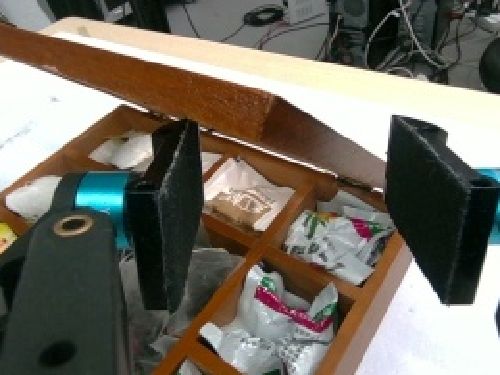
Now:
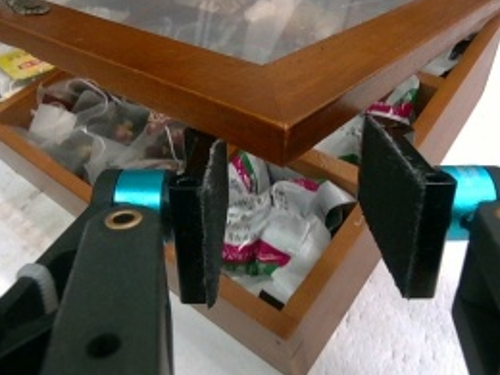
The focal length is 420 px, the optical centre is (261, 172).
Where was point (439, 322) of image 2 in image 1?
out of view
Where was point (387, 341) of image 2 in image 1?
out of view
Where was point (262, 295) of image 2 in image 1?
out of view
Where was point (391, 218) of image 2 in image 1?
on the gripper
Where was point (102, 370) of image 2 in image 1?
on the gripper
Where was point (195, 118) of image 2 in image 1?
on the gripper
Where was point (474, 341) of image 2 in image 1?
on the gripper
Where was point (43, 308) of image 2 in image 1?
on the gripper
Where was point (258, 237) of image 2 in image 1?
out of view
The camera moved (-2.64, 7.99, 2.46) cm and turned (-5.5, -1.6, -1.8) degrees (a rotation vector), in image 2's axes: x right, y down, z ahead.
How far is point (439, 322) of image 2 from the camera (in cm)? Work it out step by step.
Match in image 1: out of view, so can't triangulate
Depth by eye ≈ 16.5 cm
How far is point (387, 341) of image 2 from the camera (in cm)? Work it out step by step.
Match in image 1: out of view, so can't triangulate
Depth by eye ≈ 16.3 cm
